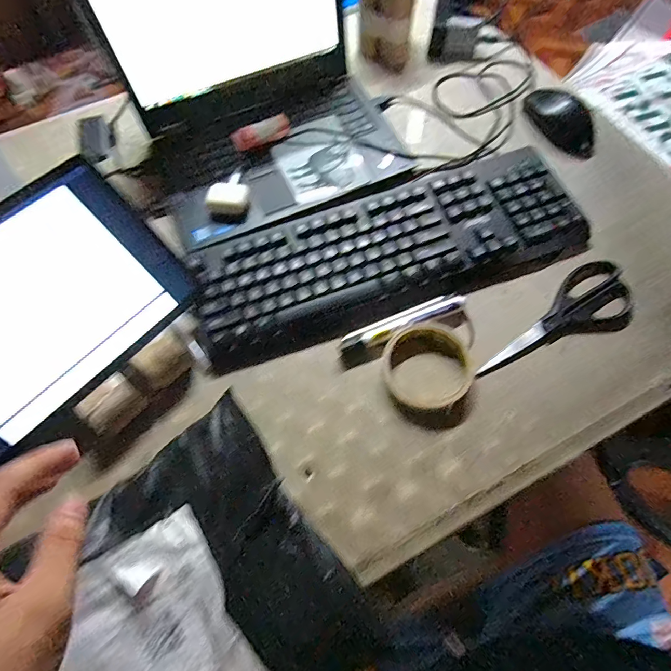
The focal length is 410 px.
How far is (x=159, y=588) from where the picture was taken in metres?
0.312

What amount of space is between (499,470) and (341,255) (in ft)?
0.863

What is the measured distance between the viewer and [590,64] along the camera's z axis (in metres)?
0.921

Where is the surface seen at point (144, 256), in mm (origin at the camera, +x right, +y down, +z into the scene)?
(-187, -77, 406)

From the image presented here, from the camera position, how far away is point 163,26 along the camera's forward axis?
52.3 cm

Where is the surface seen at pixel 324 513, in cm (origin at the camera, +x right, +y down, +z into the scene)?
(-1.0, 15.6, 36.2)

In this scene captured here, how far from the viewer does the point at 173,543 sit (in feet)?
1.053

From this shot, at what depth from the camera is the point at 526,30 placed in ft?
7.422

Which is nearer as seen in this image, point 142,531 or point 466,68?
point 142,531

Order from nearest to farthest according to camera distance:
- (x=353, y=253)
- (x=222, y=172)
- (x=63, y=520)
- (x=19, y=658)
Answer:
(x=19, y=658)
(x=63, y=520)
(x=353, y=253)
(x=222, y=172)

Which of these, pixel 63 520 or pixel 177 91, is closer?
pixel 63 520

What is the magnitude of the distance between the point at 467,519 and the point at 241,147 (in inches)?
20.29

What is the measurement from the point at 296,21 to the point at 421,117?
0.215m

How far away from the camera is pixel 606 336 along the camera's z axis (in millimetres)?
427

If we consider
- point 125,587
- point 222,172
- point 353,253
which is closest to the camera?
point 125,587

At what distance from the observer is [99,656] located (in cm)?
30.1

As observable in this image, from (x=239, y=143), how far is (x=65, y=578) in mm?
518

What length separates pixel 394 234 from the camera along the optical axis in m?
0.459

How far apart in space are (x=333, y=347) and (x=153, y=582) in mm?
249

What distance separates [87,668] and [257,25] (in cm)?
71.8

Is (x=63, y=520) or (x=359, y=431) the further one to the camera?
(x=359, y=431)

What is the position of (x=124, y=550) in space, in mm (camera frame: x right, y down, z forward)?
(-162, 165, 319)

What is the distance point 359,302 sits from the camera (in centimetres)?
43.5
